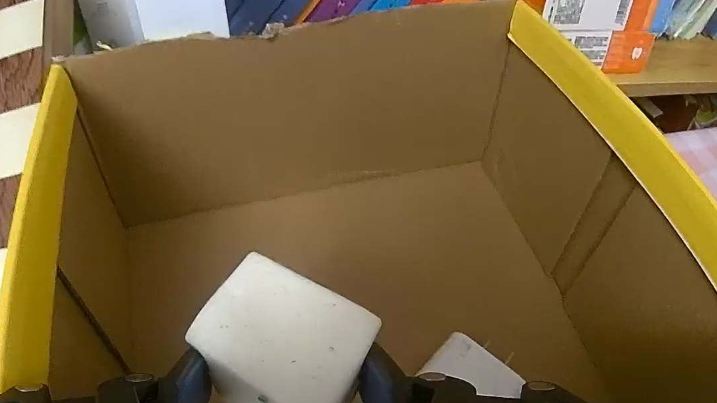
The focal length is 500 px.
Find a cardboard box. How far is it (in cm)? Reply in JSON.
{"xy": [446, 167], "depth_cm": 30.7}
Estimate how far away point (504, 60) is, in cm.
24.5
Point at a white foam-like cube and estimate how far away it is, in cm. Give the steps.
Position in the image: (283, 344)
Edge pixels: (203, 307), (355, 387)
Span in the image = √((355 - 203)² + (387 - 307)²) = 172 px
Actual span ≈ 4.8 cm
Distance from the camera = focal length · actual span / span in the image = 500 · 4.8 / 172 = 14.0 cm
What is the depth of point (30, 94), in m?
0.195
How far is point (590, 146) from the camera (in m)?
0.194
